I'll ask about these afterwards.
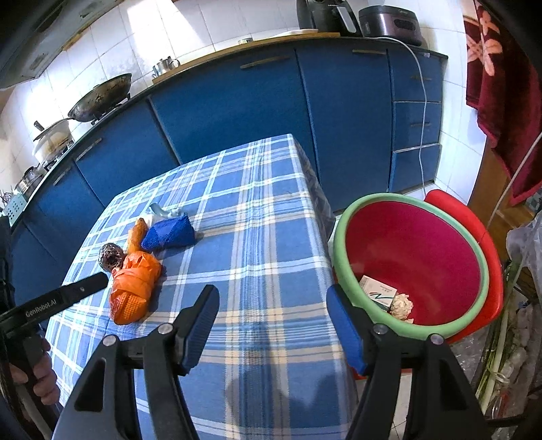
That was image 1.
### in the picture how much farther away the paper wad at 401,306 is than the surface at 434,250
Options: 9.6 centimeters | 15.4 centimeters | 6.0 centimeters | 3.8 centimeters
6.0 centimeters

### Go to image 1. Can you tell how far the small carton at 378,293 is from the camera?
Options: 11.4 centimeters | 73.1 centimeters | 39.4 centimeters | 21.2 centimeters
39.4 centimeters

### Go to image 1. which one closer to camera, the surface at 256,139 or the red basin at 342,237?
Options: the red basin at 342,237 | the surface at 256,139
the red basin at 342,237

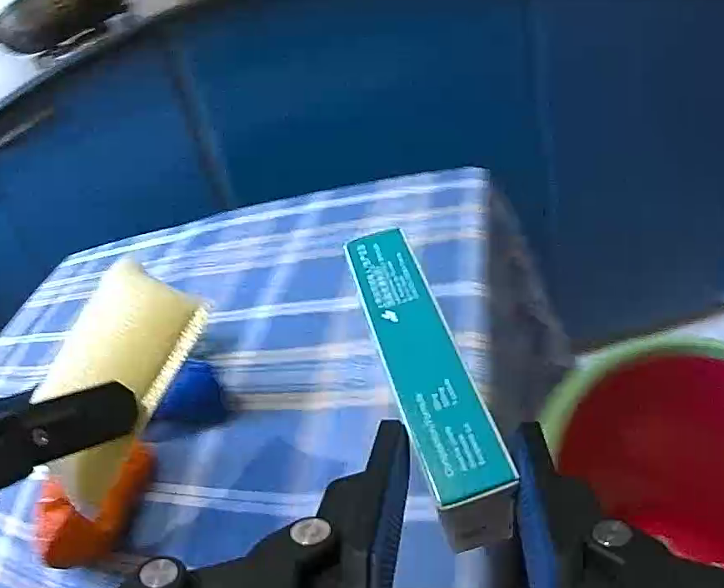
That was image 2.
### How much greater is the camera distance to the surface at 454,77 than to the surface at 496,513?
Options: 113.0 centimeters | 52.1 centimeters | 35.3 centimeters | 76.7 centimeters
52.1 centimeters

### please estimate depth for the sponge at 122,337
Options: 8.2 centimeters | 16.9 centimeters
16.9 centimeters

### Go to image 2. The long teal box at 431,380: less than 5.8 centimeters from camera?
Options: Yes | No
No

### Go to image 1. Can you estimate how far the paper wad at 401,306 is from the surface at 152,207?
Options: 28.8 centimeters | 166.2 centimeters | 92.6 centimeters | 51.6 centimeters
51.6 centimeters

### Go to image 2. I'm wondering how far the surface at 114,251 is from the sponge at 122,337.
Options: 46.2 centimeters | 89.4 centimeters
46.2 centimeters

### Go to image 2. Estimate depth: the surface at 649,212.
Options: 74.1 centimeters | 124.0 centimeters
74.1 centimeters

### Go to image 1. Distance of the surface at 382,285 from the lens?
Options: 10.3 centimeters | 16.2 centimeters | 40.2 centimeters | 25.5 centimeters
40.2 centimeters

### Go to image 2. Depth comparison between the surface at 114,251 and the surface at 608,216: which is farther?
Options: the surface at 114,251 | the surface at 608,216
the surface at 608,216

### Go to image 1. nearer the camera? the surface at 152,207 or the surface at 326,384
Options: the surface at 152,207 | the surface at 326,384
the surface at 326,384

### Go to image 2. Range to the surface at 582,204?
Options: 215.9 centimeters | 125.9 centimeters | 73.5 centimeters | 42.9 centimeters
73.5 centimeters

